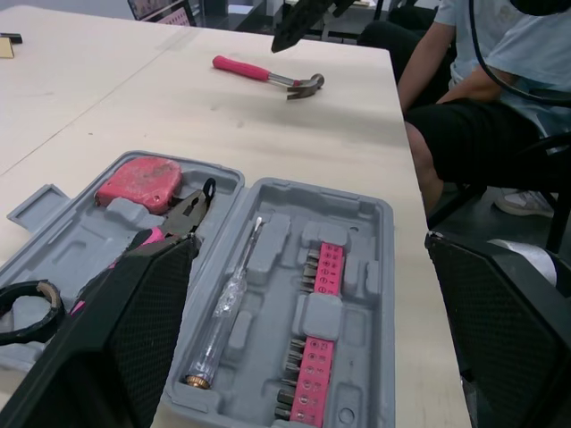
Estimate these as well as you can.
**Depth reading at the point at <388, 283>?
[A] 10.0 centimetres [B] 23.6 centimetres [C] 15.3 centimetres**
[B]

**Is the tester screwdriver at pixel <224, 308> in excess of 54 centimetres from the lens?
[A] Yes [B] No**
[B]

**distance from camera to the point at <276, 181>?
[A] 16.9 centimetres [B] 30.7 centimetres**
[B]

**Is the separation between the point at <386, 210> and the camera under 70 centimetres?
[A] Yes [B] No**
[A]

